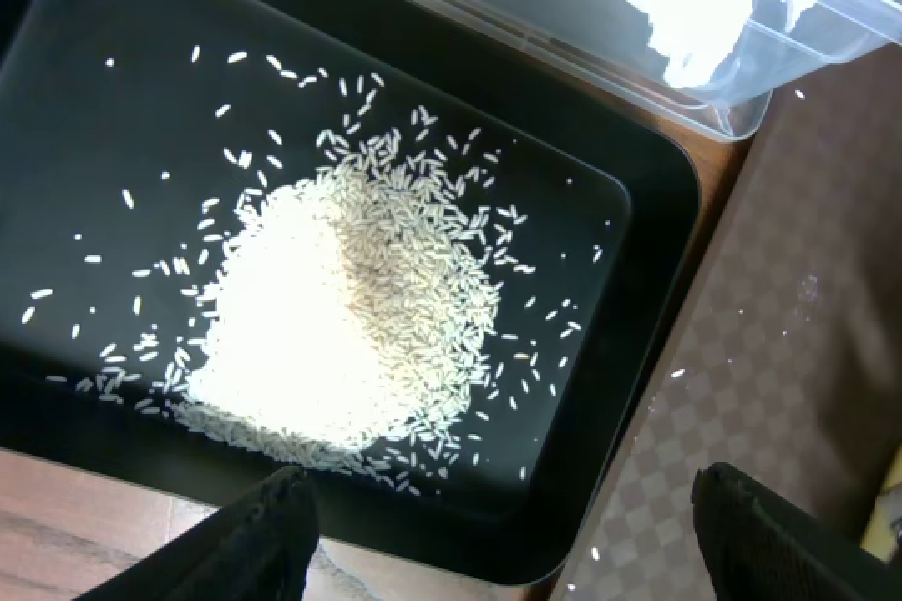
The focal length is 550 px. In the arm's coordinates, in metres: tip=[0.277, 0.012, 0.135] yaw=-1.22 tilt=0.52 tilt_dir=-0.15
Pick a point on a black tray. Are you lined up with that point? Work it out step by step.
Black tray: pixel (87, 126)
Spot straight below the gripper: (412, 378)
Gap right in the picture ≈ -0.121 m
Gap up in the picture ≈ 0.097 m
Picture right, in the arm's axes = (cos(yaw), sin(yaw)) = (cos(-1.22), sin(-1.22)) = (0.344, -0.939)
Picture up, in the arm's axes = (-sin(yaw), cos(yaw)) = (0.939, 0.344)
Move = gap right × picture right + gap up × picture up = -0.121 × (0.344, -0.939) + 0.097 × (0.939, 0.344) = (0.049, 0.147) m
Target = tip + move = (0.277, 0.012) + (0.049, 0.147) = (0.326, 0.159) m
Distance to move = √(0.049² + 0.147²) = 0.155 m
Lined up (within 0.02 m)? 0.155 ≥ 0.02, so no
